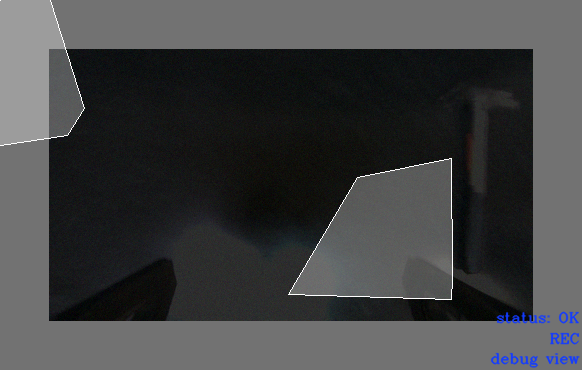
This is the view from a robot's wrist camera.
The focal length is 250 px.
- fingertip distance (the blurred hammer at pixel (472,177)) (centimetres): 23.2
